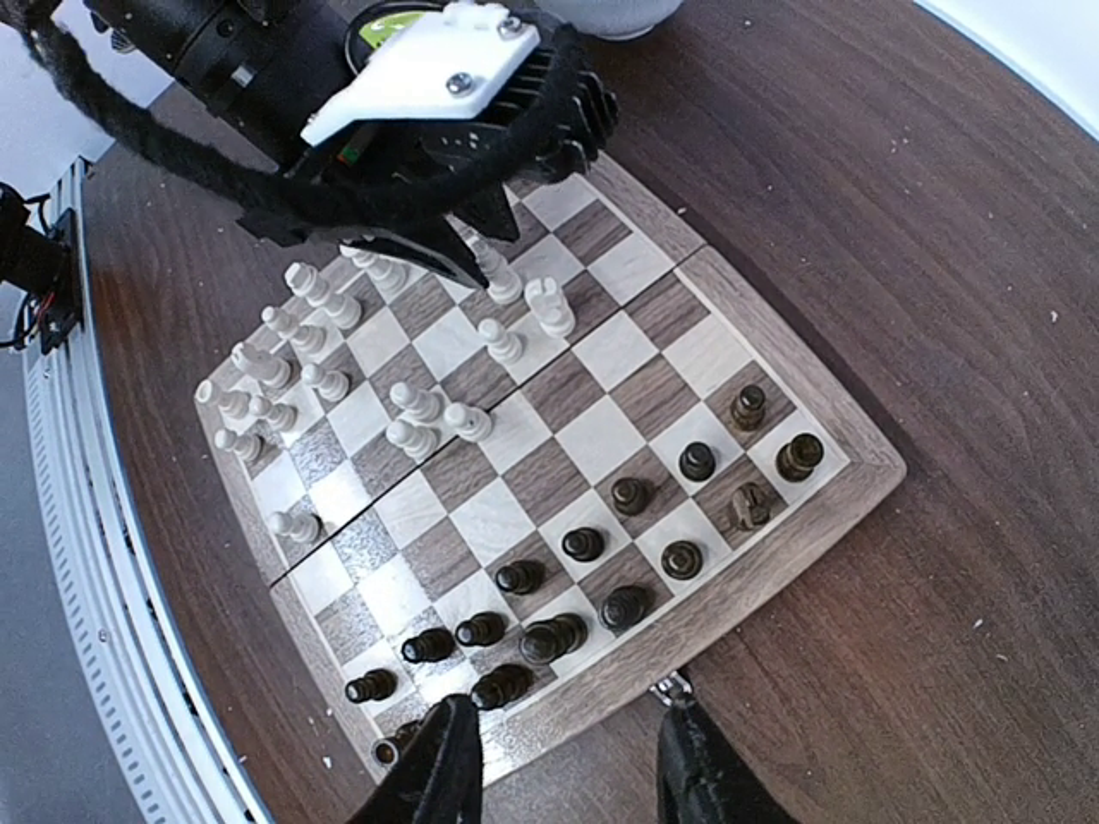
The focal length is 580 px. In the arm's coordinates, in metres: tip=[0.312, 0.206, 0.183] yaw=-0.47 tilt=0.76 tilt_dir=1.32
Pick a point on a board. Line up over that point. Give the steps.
Board: pixel (601, 404)
Spot straight below the gripper: (639, 645)
Offset right in the image ~ -0.012 m
Offset up in the image ~ 0.107 m
Image right, in the arm's axes = (cos(yaw), sin(yaw)) = (cos(-0.47), sin(-0.47)) = (0.892, -0.453)
Image up, in the arm's axes = (-sin(yaw), cos(yaw)) = (0.453, 0.892)
Move = offset right * image right + offset up * image up = -0.012 * (0.892, -0.453) + 0.107 * (0.453, 0.892) = (0.038, 0.101) m
Goal = tip + move = (0.312, 0.206) + (0.038, 0.101) = (0.350, 0.307) m
Distance to move = sqrt(0.038**2 + 0.101**2) = 0.108 m
Lined up before the move (within 0.02 m)? 0.108 >= 0.02, so no
